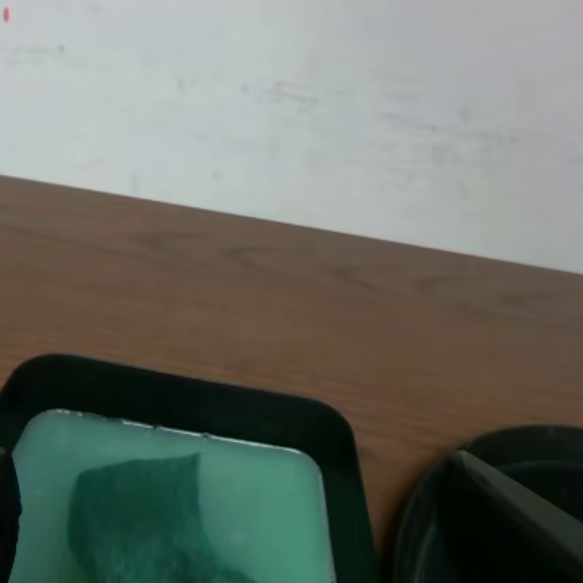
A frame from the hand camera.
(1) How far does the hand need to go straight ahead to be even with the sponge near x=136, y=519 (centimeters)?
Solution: 9.2 cm
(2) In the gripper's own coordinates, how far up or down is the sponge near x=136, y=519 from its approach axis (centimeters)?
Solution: Down: 11.8 cm
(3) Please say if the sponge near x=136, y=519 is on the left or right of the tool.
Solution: Left
